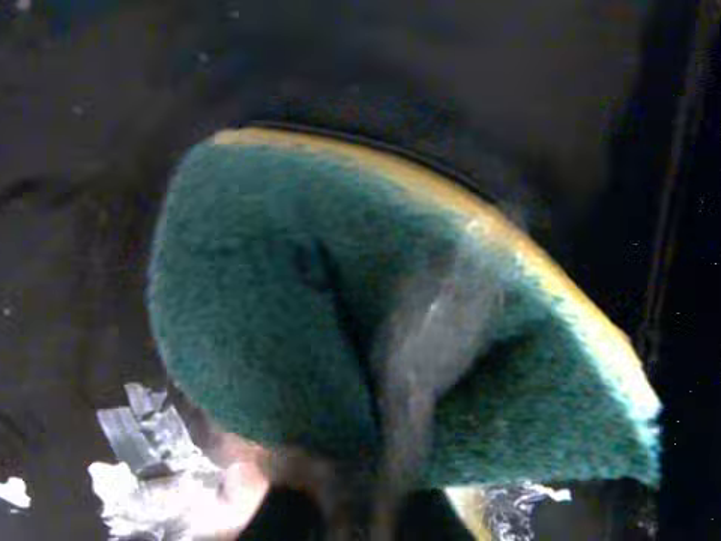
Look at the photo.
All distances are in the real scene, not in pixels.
The straight-line distance between the spot at (490, 395) and the spot at (451, 166) is 43 mm.
The straight-line distance between the spot at (199, 176) and the spot at (715, 152) is 94 mm.
The straight-line distance between the spot at (257, 131) and the spot at (538, 185) is 53 mm.
The z-distance from the camera to the spot at (257, 131) is 88 mm.
